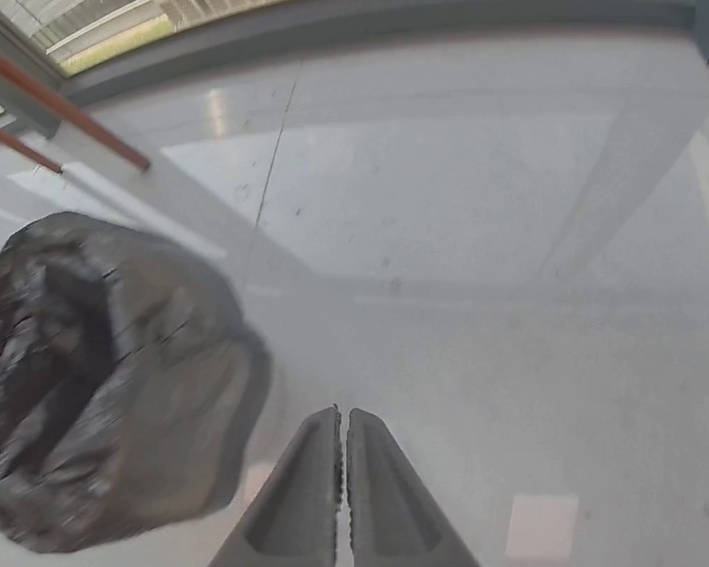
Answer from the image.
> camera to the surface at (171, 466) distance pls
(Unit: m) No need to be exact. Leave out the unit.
0.20
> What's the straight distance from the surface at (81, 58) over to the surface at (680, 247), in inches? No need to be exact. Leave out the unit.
50
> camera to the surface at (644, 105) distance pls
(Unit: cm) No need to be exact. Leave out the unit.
36
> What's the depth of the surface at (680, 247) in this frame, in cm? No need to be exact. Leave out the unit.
32
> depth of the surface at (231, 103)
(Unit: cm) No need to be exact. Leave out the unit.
57
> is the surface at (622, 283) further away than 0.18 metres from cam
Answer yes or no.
yes
